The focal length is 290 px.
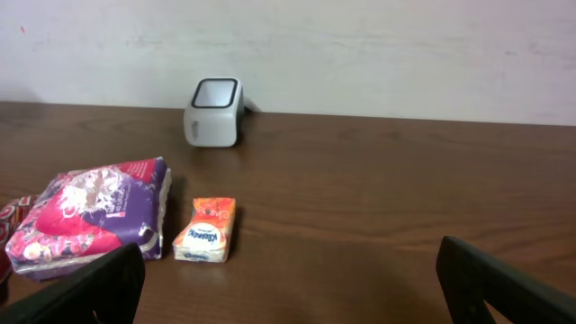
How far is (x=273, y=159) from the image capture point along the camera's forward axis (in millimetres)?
458

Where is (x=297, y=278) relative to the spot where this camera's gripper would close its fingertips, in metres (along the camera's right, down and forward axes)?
(0.012, 0.077, 0.182)

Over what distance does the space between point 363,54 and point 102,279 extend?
539mm

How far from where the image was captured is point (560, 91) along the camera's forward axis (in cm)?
51.5

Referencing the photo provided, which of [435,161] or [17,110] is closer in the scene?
[435,161]

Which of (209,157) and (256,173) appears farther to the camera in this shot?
(209,157)

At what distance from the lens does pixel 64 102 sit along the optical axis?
67.6cm

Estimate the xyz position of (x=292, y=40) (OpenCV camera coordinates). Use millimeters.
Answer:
(14, -219, 532)

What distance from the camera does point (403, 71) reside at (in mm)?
533

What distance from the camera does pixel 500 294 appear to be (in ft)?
0.227

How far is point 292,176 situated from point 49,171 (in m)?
0.371

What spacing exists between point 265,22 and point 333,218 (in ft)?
1.223

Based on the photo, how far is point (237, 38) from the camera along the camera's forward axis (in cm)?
54.3

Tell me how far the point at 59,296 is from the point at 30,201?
0.383 metres

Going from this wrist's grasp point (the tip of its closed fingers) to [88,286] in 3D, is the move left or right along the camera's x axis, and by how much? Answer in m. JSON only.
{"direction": "left", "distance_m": 0.046}

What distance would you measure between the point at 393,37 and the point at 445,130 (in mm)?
194

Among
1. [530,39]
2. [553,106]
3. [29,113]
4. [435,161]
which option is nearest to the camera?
[435,161]

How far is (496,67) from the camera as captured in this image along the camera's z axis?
50.9 cm

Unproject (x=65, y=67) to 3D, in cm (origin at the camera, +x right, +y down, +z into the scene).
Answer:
(-47.9, -20.2, 62.8)

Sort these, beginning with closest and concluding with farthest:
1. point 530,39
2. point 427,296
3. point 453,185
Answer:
point 427,296 < point 453,185 < point 530,39

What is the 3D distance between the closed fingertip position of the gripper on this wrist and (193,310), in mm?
201

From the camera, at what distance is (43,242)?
0.826ft

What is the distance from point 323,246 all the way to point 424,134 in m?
0.328

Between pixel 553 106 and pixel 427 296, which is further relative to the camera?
pixel 553 106

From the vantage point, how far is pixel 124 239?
0.263 meters

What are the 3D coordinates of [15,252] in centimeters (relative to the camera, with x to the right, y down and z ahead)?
(-22.9, 7.8, 24.6)

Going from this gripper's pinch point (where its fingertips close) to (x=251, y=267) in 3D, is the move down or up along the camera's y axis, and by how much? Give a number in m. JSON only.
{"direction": "down", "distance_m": 0.071}
